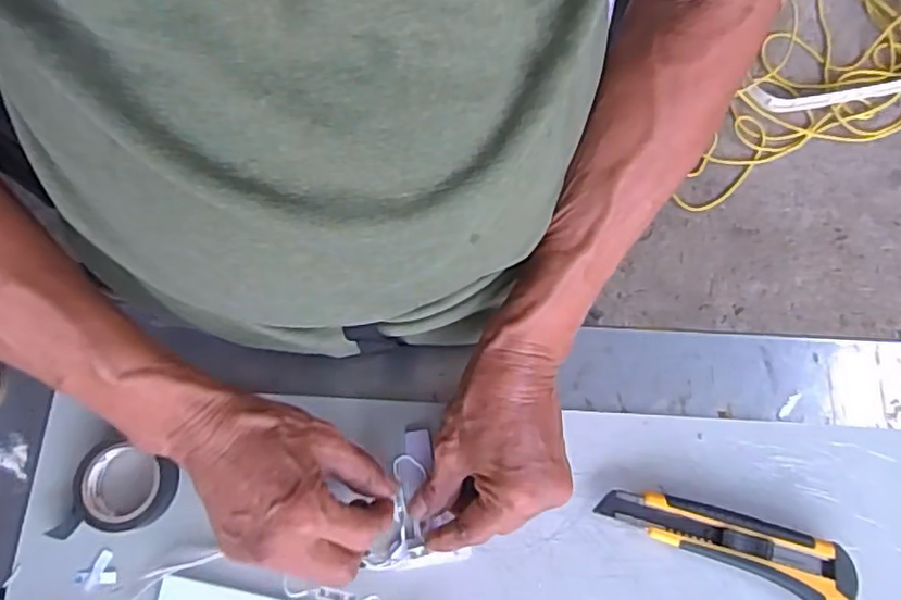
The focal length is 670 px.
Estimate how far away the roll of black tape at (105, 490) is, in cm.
43.6
